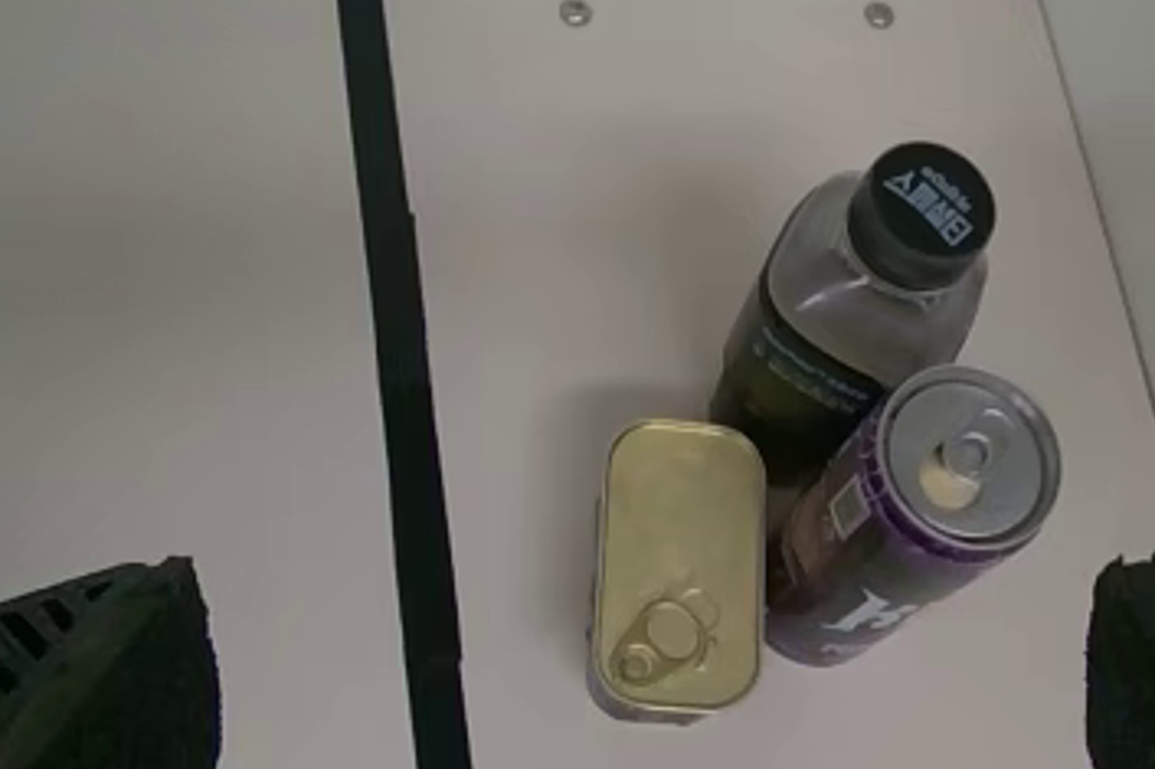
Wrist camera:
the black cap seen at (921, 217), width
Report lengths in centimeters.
approx. 3.8 centimeters
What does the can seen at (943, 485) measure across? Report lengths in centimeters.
approx. 5.1 centimeters
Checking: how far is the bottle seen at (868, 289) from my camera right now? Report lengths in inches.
approx. 14.9 inches
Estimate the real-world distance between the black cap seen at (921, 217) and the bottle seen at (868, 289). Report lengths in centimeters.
approx. 2.9 centimeters
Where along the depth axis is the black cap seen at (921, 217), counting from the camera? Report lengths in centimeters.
approx. 35.9 centimeters
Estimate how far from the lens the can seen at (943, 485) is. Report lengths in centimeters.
approx. 35.2 centimeters
